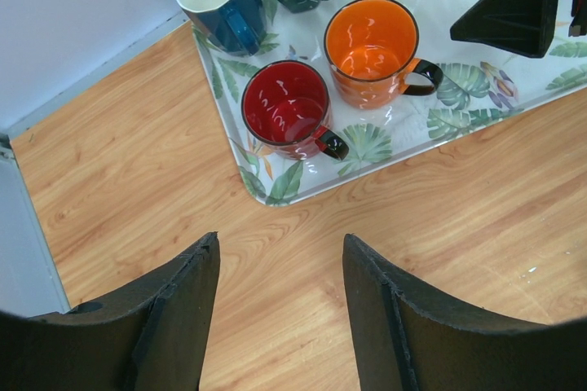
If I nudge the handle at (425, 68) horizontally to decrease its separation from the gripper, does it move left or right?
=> left
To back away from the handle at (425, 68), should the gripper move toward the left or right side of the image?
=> left
